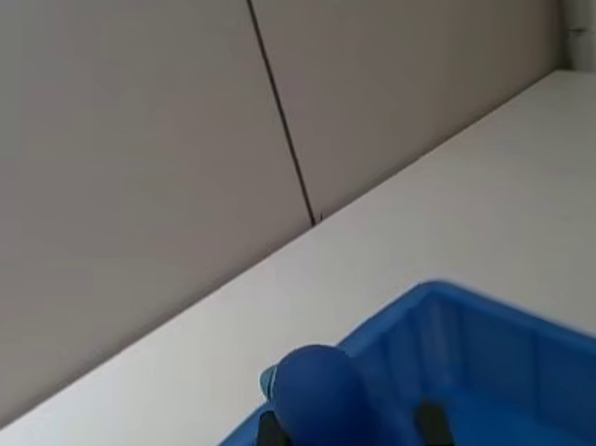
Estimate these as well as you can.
Q1. Checking: how far is point [504, 154] from my camera right now?
A1. About 59.8 cm

Q2. Depth order question: does point [495, 232] come after the blue doll near [336, 443] going away from the camera? Answer yes or no.
A2. Yes

Q3. From the camera, how far is point [500, 198]?
A3. About 53.1 cm

